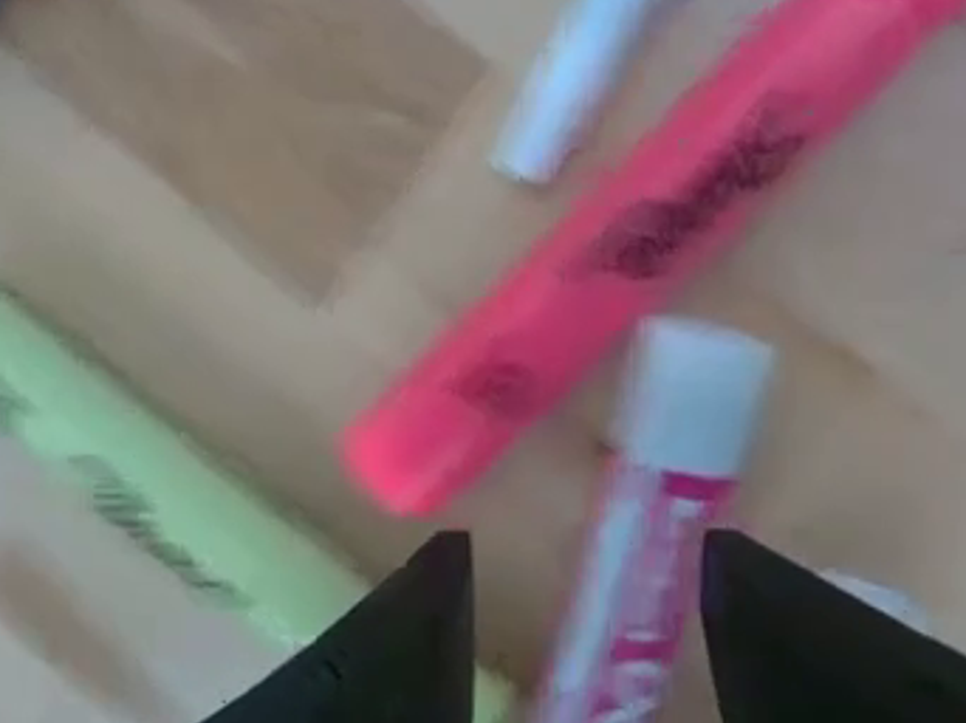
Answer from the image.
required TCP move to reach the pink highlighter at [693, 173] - Right by 0.01 metres; up by 0.04 metres; forward by 0.02 metres
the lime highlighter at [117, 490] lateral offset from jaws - Left by 0.07 metres
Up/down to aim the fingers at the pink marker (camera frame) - Down
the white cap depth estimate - 0.12 metres
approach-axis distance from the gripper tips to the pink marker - 0.01 metres
